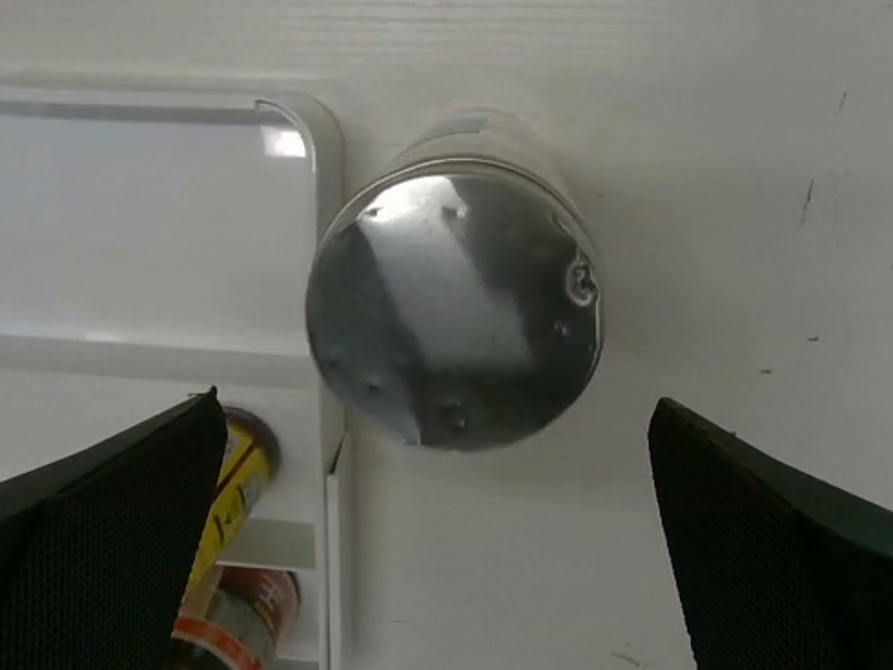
**Please tell me the depth of the yellow bottle at <237, 485> as seen from the camera.**
Approximately 269 millimetres.

**Should the end effector go left or right so it's aligned with the jar at <219, 649>?**
Hmm, left.

**how much left or right till im lined up with the yellow bottle at <237, 485>**
Estimate: 80 millimetres to the left.

**For this image, determine the depth of the jar at <219, 649>.**
It's roughly 265 millimetres from the lens.

